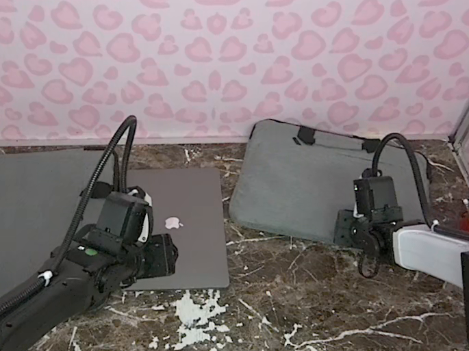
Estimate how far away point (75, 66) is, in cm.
111.5
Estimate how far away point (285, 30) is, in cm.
105.5
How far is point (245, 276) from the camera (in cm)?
100.5
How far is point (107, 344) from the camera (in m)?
0.918
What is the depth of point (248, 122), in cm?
123.5
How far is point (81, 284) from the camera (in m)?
0.601
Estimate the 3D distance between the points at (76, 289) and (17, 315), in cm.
8.7
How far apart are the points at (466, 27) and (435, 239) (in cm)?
60.2
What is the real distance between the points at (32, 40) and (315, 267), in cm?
74.1
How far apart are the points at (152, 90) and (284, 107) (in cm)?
31.3
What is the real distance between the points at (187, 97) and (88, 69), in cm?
23.0
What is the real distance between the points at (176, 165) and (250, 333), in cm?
43.4
